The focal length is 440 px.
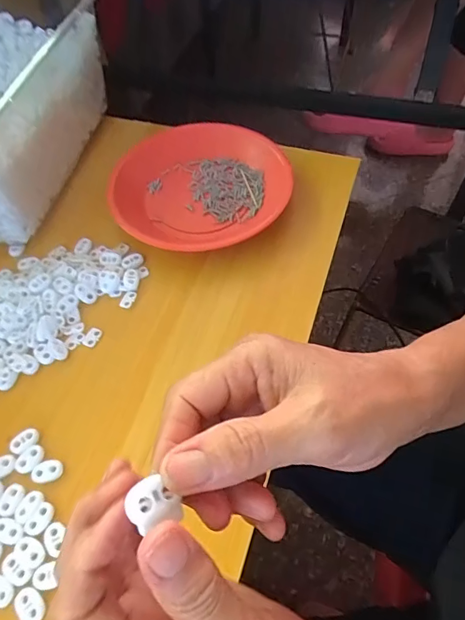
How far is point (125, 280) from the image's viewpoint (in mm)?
426

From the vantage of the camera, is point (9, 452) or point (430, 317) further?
point (430, 317)

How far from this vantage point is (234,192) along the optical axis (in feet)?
1.612

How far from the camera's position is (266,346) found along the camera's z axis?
199mm

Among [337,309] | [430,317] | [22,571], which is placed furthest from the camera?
[337,309]

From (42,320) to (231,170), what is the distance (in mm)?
267

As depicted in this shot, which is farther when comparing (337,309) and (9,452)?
(337,309)

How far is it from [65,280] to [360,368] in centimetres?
31.7

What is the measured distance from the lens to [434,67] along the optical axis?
1103 millimetres

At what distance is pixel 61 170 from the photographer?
0.499 meters

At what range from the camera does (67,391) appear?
14.71 inches

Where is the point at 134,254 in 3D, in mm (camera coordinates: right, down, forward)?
(-100, -57, 445)

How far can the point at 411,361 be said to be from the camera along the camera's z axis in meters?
0.217

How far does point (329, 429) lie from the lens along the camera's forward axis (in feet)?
0.574

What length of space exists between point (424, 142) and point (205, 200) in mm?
1030

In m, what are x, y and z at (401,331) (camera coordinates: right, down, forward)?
(0.239, 0.031, 0.622)

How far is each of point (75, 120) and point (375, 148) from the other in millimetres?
1027

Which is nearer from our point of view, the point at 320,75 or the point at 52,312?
the point at 52,312

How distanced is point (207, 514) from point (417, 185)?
1.281m

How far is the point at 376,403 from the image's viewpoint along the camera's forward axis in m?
0.187

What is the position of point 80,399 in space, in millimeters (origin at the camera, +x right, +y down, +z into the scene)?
(-129, 76, 374)

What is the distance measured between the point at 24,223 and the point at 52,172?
74mm

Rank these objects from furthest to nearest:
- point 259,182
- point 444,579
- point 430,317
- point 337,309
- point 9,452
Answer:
point 337,309 → point 430,317 → point 259,182 → point 444,579 → point 9,452
